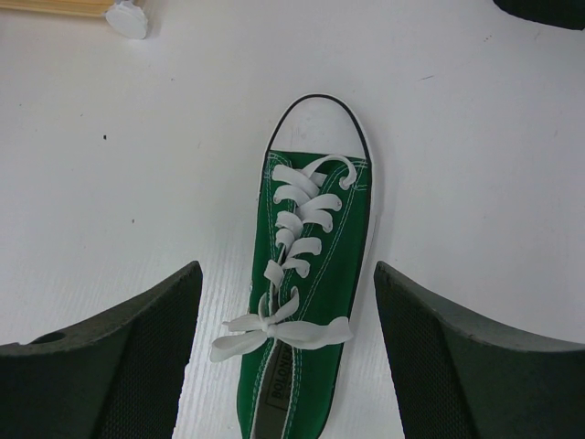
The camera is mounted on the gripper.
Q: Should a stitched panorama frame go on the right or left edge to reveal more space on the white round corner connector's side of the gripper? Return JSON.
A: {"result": "left"}
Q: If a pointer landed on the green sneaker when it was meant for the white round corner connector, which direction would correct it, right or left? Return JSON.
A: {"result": "left"}
